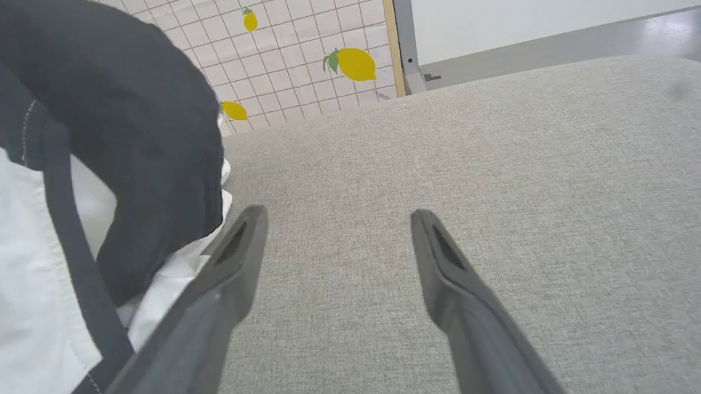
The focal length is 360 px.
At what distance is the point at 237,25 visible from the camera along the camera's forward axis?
2.552ft

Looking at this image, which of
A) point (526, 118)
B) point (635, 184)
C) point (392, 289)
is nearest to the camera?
point (392, 289)

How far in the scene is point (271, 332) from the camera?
0.208 meters

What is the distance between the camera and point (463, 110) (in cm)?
34.3

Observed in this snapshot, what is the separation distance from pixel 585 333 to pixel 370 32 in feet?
2.476

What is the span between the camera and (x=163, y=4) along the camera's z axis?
742 mm

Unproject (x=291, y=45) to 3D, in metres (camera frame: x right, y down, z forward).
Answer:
(-0.136, -0.347, 0.812)

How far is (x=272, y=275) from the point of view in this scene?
23.7 cm

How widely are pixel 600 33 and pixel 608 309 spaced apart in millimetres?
1094

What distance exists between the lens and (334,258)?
0.236 metres

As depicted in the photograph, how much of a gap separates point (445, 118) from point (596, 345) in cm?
21.6

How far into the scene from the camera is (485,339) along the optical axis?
7.0 cm

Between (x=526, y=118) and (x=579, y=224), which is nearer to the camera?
(x=579, y=224)

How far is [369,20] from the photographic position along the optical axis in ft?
2.551

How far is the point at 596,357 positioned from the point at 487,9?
38.74 inches

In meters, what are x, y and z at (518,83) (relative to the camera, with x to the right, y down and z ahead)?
(0.164, -0.111, 0.363)

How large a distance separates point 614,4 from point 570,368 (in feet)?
3.677

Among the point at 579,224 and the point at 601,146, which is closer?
the point at 579,224

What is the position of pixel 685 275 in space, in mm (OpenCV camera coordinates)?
(168, 39, 190)

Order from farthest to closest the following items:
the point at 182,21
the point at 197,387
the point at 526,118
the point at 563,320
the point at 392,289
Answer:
the point at 182,21 > the point at 526,118 > the point at 392,289 > the point at 563,320 > the point at 197,387

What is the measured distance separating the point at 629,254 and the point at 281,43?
779 millimetres

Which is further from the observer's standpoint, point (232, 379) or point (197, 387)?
point (232, 379)

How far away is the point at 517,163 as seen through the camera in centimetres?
27.0
